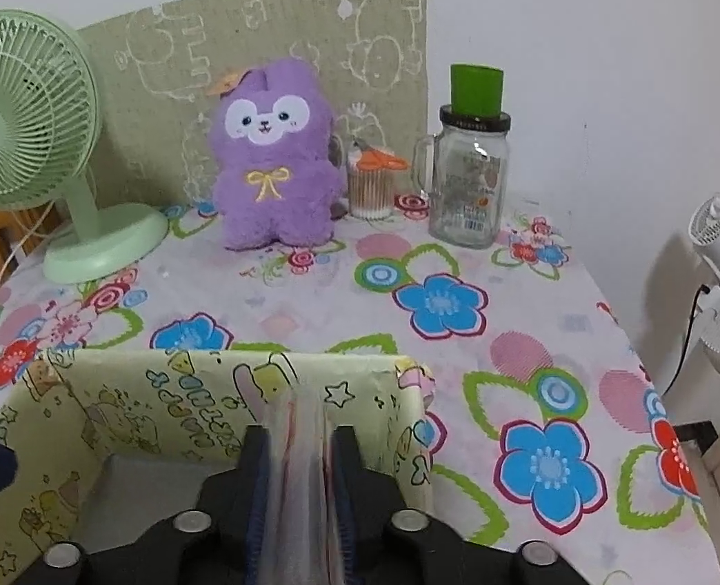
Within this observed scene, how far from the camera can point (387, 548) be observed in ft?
0.24

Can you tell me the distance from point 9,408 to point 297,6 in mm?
489

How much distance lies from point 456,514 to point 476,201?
0.30 metres

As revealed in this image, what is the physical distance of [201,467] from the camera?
218 millimetres

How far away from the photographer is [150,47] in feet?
1.40

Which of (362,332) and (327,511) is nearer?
(327,511)

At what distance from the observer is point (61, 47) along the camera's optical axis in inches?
9.89

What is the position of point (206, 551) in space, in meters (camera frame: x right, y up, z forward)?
(-0.028, -0.049, 0.066)

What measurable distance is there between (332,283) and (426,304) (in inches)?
3.51

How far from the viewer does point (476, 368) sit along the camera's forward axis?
0.31 m

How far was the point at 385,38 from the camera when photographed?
0.45 m

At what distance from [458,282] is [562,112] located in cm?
31.5

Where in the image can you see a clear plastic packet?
(301, 523)

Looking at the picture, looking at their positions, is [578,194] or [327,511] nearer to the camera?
[327,511]

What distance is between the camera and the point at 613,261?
0.63m

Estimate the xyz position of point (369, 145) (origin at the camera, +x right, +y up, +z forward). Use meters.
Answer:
(0.016, 0.189, 0.525)

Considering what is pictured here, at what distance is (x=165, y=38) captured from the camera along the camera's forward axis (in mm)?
422

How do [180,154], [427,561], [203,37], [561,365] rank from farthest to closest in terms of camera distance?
[180,154] → [203,37] → [561,365] → [427,561]
